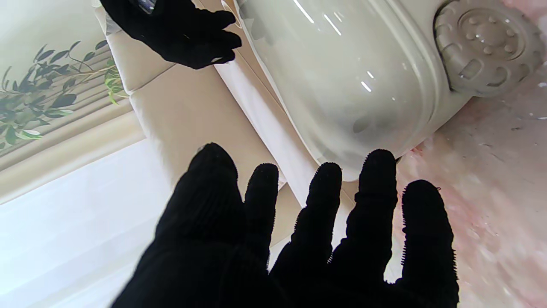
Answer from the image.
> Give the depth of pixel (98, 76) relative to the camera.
Estimated at 560 mm.
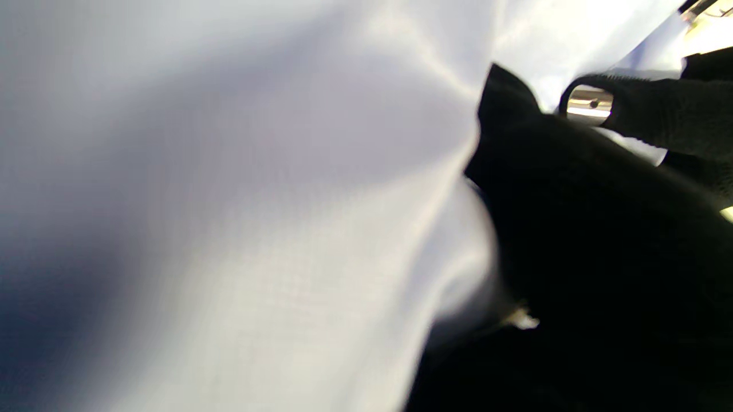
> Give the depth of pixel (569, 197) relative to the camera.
Estimated at 61 mm.
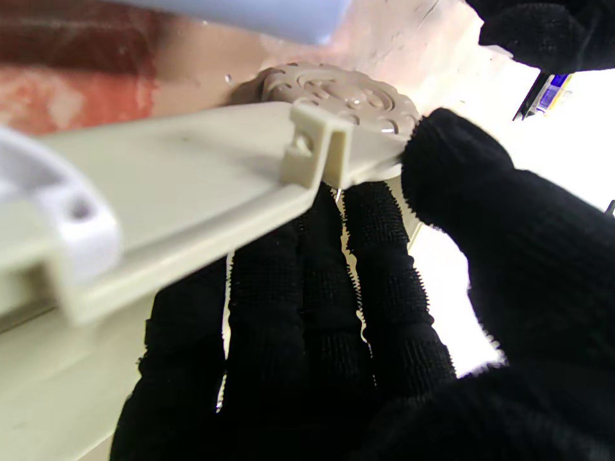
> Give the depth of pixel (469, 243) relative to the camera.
Estimated at 65 mm.
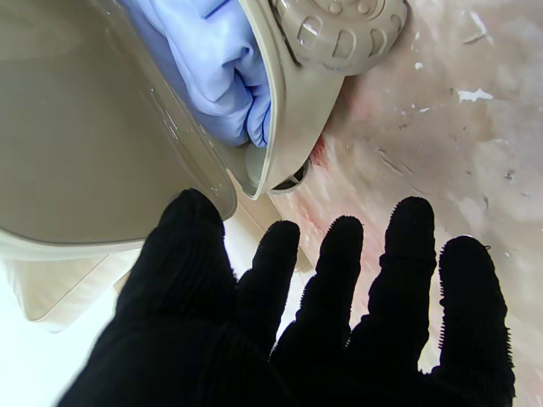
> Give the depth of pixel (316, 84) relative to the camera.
Estimated at 144 mm.
